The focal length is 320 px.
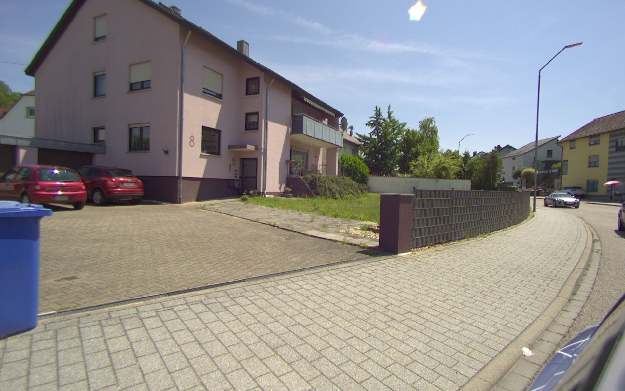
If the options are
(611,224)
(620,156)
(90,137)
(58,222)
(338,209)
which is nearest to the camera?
(58,222)

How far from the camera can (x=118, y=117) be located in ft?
53.6

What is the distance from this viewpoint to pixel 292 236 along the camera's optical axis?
801 centimetres

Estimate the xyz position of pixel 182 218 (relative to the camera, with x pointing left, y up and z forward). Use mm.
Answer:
(3897, -804, 10033)

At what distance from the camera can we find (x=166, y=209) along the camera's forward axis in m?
12.2

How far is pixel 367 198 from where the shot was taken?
64.8 ft

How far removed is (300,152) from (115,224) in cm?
1755

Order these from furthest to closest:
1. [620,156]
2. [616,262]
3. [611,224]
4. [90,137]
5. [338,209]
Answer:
[620,156], [90,137], [611,224], [338,209], [616,262]

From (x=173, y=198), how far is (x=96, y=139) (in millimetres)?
6851

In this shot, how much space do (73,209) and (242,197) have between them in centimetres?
674

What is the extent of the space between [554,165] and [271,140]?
6420cm

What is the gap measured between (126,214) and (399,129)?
42689 millimetres

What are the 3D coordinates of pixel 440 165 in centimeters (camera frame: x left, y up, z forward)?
(-1244, 237, 3034)

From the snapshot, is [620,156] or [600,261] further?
[620,156]

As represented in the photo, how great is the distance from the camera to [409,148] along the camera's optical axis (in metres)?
38.5

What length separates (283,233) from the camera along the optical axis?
8.37m

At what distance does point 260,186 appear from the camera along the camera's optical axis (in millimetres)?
17704

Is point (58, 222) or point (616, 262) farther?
point (58, 222)

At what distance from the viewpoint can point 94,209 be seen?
438 inches

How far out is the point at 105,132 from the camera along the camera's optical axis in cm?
1681

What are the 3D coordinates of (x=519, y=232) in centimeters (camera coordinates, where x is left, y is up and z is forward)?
(-651, -120, 994)

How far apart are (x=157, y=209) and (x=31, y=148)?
7.22 metres
